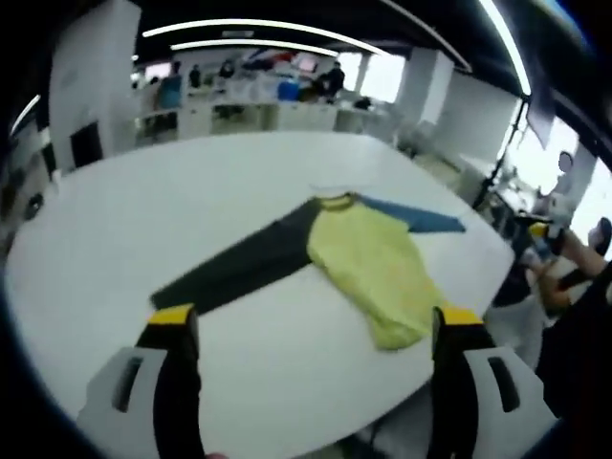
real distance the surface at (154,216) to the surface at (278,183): 38.6 centimeters
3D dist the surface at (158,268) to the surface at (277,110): 228.9 centimeters
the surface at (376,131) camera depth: 238.2 centimeters
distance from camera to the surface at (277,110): 210.8 centimeters
